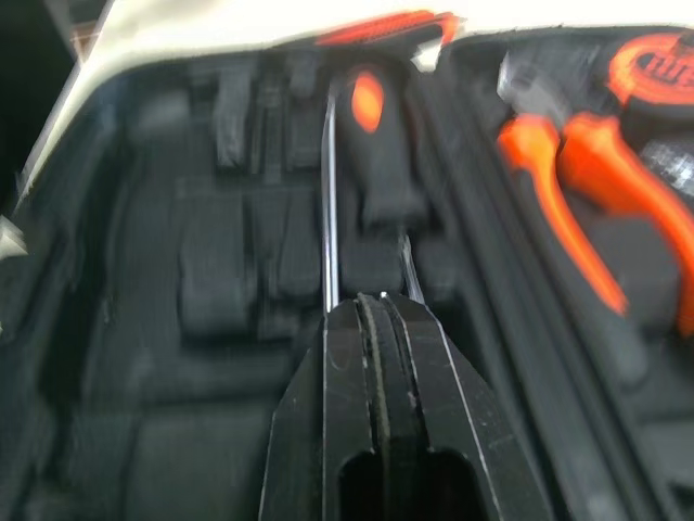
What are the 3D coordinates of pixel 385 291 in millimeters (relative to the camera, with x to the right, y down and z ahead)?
(11, 9, 122)

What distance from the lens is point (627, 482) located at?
0.289ft

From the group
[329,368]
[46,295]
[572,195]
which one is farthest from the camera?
[572,195]

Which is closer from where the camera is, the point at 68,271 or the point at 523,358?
the point at 523,358

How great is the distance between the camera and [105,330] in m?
0.129

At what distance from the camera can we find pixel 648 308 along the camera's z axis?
11.9 centimetres

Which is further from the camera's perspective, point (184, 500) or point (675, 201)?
point (675, 201)

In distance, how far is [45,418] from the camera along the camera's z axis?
10.6cm

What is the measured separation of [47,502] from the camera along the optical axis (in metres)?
0.095

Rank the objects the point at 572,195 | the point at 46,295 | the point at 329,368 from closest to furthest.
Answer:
the point at 329,368 → the point at 46,295 → the point at 572,195

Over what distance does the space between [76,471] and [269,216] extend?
0.090m

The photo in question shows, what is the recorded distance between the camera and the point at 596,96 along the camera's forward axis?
176mm

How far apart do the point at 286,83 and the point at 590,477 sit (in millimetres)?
182

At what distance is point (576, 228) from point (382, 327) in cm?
9.0

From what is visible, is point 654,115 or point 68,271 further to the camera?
point 654,115

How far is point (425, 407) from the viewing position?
2.39 inches

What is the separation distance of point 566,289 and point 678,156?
83mm

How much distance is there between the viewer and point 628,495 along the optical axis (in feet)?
0.286

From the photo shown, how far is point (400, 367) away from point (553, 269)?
0.073 metres

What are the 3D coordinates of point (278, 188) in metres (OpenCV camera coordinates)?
(-0.026, -0.027, 0.158)

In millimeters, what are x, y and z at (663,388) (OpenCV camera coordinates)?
(81, 32, 107)

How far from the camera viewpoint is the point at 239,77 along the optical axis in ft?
0.633
